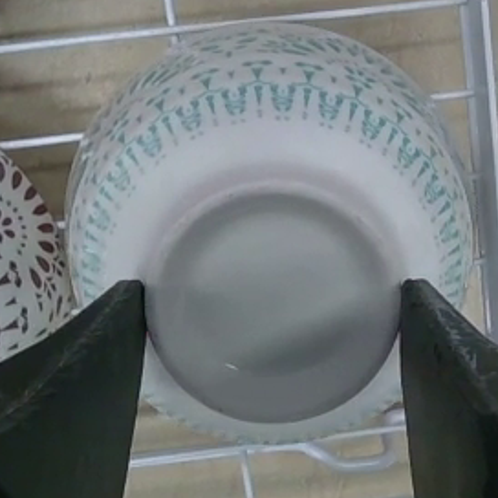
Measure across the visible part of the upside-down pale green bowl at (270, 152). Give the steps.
True span ≈ 10.0 cm
Edge pixels: (160, 61), (391, 404)
Apparent span = √((391 - 160)² + (404 - 61)²) = 414 px
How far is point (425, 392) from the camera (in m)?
0.115
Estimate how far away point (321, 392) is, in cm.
15.0
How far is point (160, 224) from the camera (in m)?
0.150
